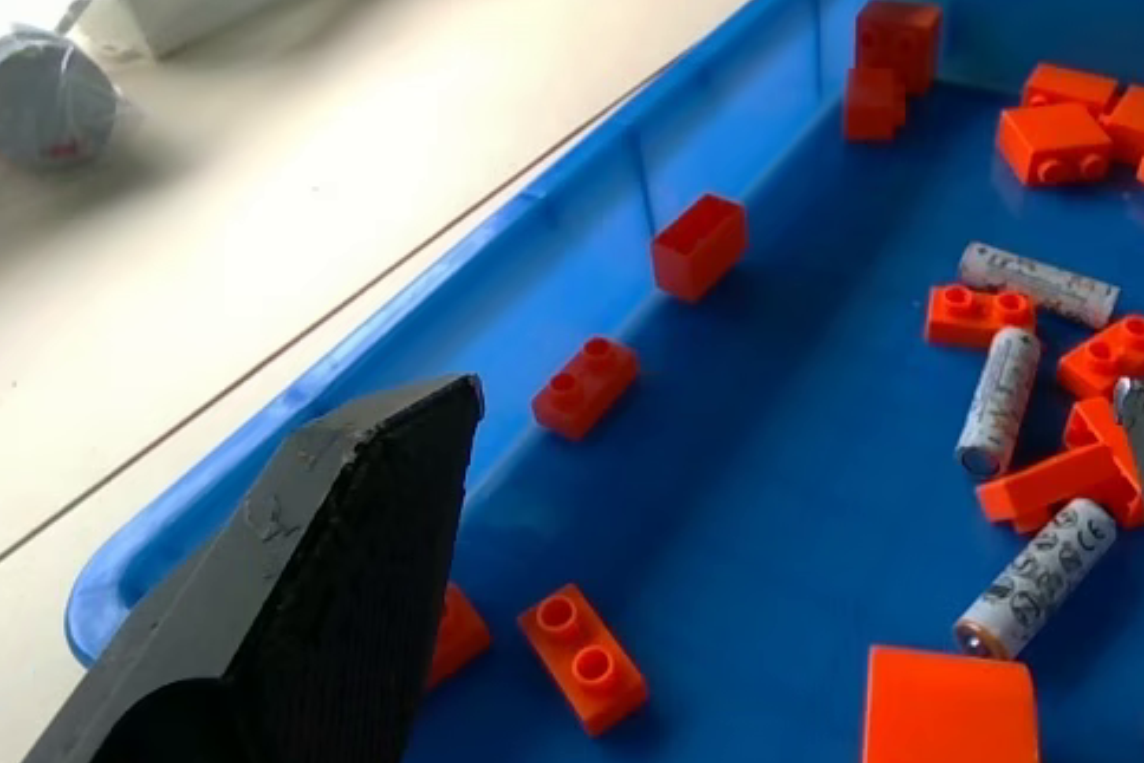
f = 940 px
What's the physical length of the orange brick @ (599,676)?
0.030 meters
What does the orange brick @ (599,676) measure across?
0.015 meters
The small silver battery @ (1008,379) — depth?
0.252 meters
